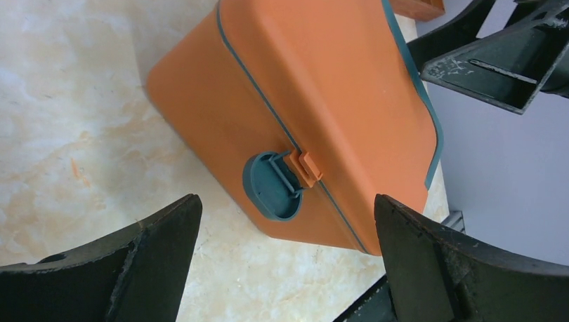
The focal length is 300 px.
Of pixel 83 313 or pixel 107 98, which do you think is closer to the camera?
pixel 83 313

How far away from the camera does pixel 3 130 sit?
0.19 m

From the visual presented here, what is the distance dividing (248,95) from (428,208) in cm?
57.4

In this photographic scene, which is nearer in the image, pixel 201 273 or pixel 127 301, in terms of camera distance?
pixel 127 301

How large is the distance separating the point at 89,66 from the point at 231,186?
0.15 m

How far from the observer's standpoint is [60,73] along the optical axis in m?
0.21

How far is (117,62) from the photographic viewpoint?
0.24m

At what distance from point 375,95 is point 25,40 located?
0.24 metres

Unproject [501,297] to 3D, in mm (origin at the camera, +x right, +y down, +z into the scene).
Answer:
(44, 28, 60)

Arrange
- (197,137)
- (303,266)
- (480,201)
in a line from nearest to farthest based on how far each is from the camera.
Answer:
(197,137)
(303,266)
(480,201)

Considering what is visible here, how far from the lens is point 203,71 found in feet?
0.63

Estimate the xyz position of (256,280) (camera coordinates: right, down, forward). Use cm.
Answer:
(-2.9, 12.4, 31.1)

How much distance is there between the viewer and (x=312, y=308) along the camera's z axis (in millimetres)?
364

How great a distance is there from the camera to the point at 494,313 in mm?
63

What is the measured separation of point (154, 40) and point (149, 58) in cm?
1.9

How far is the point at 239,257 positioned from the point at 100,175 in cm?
14.8

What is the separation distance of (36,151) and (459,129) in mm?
810

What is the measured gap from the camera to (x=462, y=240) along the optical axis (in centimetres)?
8.9

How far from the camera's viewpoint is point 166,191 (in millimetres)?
258

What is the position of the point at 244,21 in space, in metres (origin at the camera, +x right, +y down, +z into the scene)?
(-0.020, -0.069, 0.149)

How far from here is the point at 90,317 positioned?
6.7cm

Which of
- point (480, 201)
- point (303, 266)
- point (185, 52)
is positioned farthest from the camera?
point (480, 201)

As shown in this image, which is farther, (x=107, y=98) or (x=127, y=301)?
(x=107, y=98)
